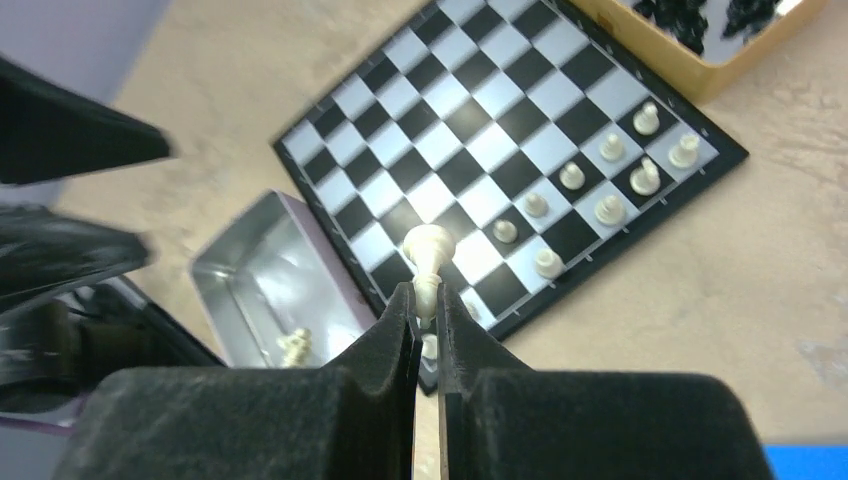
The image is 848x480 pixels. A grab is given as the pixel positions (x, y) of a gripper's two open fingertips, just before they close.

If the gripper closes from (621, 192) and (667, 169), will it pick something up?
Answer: Yes

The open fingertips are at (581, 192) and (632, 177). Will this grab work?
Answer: No

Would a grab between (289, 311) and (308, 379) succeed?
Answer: Yes

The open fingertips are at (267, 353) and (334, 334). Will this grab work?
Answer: No

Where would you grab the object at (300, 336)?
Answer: [[289, 322], [305, 370]]

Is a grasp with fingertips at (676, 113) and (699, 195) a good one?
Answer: Yes

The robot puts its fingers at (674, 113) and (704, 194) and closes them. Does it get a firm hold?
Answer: Yes

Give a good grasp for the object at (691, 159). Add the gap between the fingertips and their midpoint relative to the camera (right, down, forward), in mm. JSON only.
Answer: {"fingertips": [[660, 129], [717, 176]], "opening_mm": 49, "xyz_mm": [174, -65, 293]}

